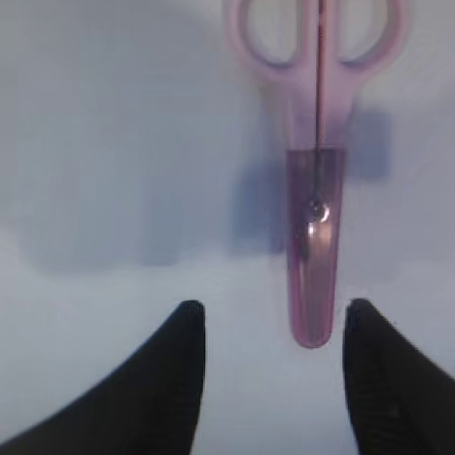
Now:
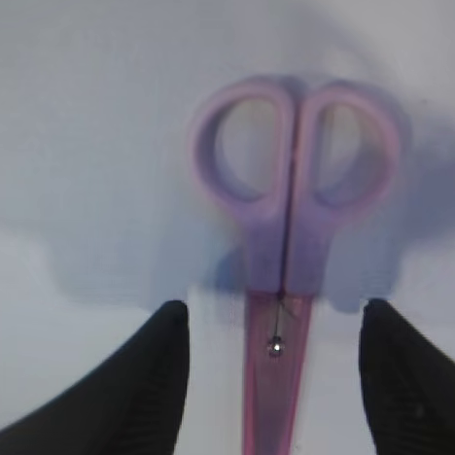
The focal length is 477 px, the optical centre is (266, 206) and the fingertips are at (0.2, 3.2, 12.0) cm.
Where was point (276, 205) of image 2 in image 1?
[309, 67]
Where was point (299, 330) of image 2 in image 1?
[335, 187]
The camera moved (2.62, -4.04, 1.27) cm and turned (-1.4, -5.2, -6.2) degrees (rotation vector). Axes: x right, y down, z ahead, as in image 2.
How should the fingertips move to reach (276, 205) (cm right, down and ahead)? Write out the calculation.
In image 1: (309, 67)
Lens distortion: small
Without the rotation = (309, 67) rotated by (1.4, 5.2, 6.2) degrees = (369, 60)
Parallax in y = 60 − 205 = -145 px
Pixels from centre = 60 − 206 = -146 px
Depth = (focal length × move down − pixels from centre × move ahead) / parallax = (477 × (-4.04) − (-146) × 1.27) / (-145) = (-1927.08 − (-185.42)) / (-145) = -1741.66 / (-145) = 12.0 cm
Right of the camera = (x − centre x) × depth / focal length = (276 − 266) × 12.0 / 477 = 0.3 cm
Down from the camera = (y − centre y) × depth / focal length = (205 − 206) × 12.0 / 477 = 0.0 cm
From the fingertips = (right, down, depth) − fingertips = (0.3, 0.0, 12.0) − (0.2, 3.2, 12.0) = (0.1, -3.2, 0.0) cm
If I closed now, would that point be between the fingertips? no
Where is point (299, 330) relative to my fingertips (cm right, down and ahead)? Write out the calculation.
In image 1: (335, 187)
Lens distortion: small
Without the rotation = (335, 187) rotated by (1.4, 5.2, 6.2) degrees = (382, 185)
Parallax in y = 185 − 330 = -145 px
Pixels from centre = 185 − 206 = -21 px
Depth = (focal length × move down − pixels from centre × move ahead) / parallax = (477 × (-4.04) − (-21) × 1.27) / (-145) = (-1927.08 − (-26.67)) / (-145) = -1900.41 / (-145) = 13.1 cm
Right of the camera = (x − centre x) × depth / focal length = (299 − 266) × 13.1 / 477 = 0.9 cm
Down from the camera = (y − centre y) × depth / focal length = (330 − 206) × 13.1 / 477 = 3.4 cm
From the fingertips = (right, down, depth) − fingertips = (0.9, 3.4, 13.1) − (0.2, 3.2, 12.0) = (0.7, 0.2, 1.1) cm
If I closed now, would that point be between the fingertips? maybe
